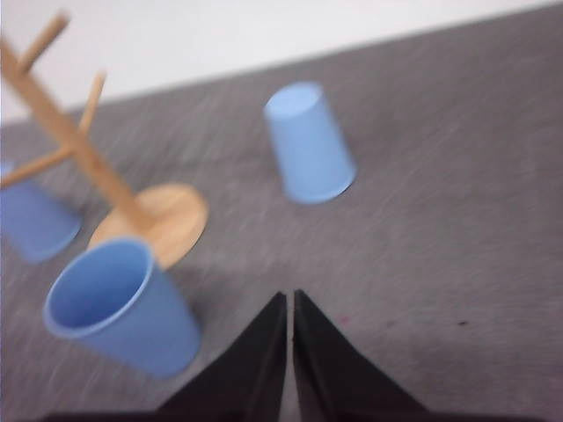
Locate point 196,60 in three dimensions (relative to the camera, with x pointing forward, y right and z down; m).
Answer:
(0.763, -0.177, -0.286)

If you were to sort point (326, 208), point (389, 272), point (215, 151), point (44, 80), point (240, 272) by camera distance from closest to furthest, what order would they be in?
1. point (389, 272)
2. point (240, 272)
3. point (326, 208)
4. point (215, 151)
5. point (44, 80)

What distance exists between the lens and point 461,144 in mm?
439

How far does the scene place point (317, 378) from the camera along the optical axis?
0.254ft

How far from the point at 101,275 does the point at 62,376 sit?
0.414ft

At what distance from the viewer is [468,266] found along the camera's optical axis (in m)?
0.332

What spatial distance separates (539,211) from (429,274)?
115 mm

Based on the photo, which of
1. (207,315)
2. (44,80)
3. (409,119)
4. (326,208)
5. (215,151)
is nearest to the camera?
(207,315)

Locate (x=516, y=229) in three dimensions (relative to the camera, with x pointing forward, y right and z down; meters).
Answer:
(0.345, 0.196, 0.017)

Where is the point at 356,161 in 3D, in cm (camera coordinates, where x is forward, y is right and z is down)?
(47.0, 8.0, -5.7)

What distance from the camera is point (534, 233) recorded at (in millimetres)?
337

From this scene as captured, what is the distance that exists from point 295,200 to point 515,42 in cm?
39.0

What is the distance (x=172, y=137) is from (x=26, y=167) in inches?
12.62

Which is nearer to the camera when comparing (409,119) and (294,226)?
(294,226)

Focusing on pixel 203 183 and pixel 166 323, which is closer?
pixel 166 323

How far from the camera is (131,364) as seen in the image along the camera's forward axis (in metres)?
0.306

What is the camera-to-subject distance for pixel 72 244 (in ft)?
1.693

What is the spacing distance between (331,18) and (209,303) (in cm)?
52.2

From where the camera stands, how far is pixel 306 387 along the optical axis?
0.093m

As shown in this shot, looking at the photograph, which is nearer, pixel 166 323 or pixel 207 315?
pixel 166 323

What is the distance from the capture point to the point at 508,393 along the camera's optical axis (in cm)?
25.9

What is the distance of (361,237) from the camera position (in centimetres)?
38.6

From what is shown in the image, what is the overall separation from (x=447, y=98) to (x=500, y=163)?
0.464 ft
